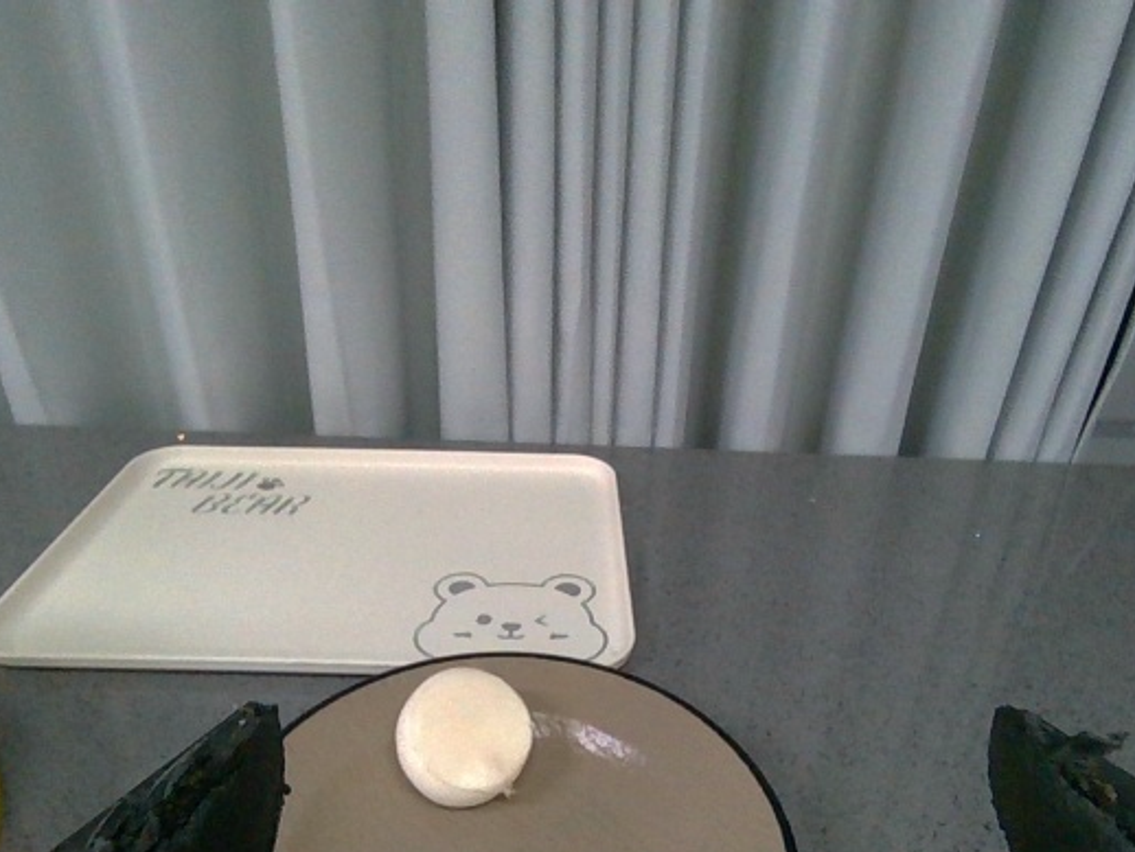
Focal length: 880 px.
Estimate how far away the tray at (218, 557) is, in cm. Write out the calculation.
True size ≈ 37.8 cm
Edges: (40, 554), (625, 567)
Size in pixels = √((625 − 40)² + (567 − 554)²) = 585 px
Depth = focal length × true size / size in pixels = 880 × 37.8 / 585 = 56.9 cm
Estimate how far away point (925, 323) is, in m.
0.68
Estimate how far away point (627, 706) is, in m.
0.40
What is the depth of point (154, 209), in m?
0.64
